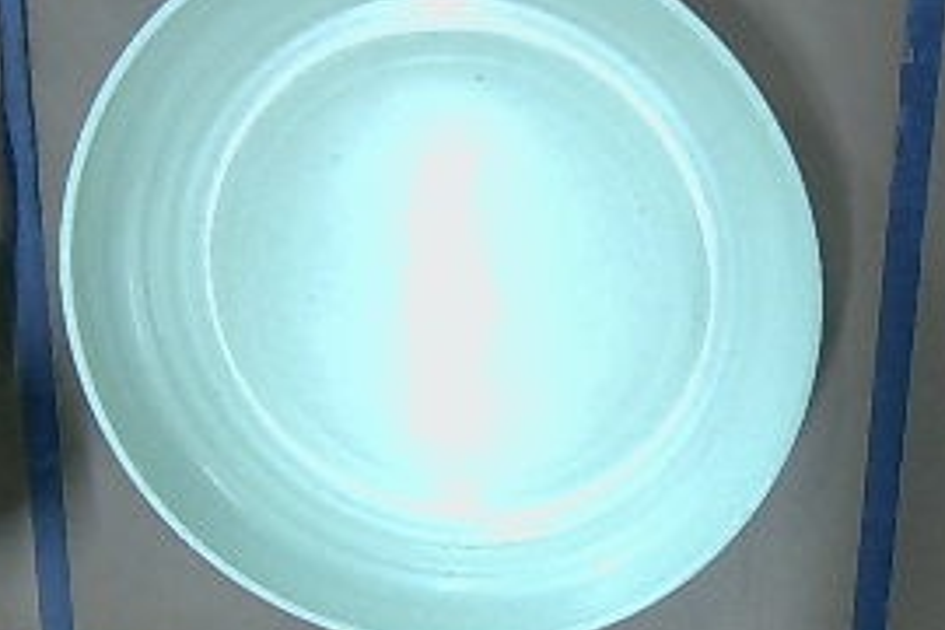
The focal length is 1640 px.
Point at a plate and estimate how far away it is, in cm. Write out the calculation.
Pixel: (446, 264)
Opposite edges: (64, 278), (817, 278)
Size in pixels = 817 − 64 = 753 px
Physical size ≈ 19.4 cm
Depth = focal length × physical size / size in pixels = 1640 × 19.4 / 753 = 42.3 cm
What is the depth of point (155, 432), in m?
0.436
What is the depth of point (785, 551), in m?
0.463
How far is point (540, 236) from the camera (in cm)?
43.1
